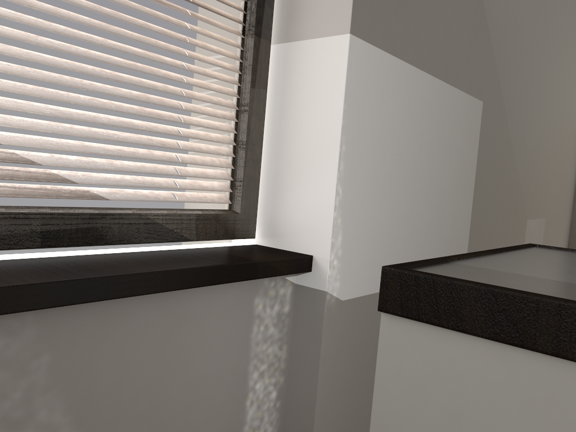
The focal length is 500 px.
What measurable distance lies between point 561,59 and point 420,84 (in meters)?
2.05

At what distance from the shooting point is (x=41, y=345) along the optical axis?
0.92 metres

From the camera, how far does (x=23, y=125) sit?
1.03 meters

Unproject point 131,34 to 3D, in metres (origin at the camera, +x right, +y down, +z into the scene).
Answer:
(-0.38, -0.44, 1.20)

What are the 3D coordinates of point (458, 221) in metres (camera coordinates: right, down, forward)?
(0.73, 0.02, 2.14)

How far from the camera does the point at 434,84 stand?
5.95ft

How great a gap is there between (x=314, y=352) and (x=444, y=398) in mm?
933

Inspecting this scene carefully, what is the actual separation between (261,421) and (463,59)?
5.09 ft

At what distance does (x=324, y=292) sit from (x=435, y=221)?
74 cm

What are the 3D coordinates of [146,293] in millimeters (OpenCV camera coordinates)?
(-288, 157, 1015)

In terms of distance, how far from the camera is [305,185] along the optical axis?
4.81 feet

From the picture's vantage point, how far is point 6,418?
0.88m

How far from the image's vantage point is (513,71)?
2.50 metres

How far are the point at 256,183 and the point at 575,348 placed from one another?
116cm

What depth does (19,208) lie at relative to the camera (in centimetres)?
102

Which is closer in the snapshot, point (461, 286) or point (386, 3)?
point (461, 286)

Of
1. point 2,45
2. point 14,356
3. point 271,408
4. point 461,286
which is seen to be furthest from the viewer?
point 271,408

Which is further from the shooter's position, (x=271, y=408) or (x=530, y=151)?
(x=530, y=151)

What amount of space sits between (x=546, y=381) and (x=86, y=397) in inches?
33.8

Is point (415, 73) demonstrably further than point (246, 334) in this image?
Yes

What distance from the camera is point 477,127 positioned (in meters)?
2.20

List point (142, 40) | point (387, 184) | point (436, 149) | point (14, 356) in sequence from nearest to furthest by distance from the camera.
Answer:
point (14, 356), point (142, 40), point (387, 184), point (436, 149)

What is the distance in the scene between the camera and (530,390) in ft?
1.58
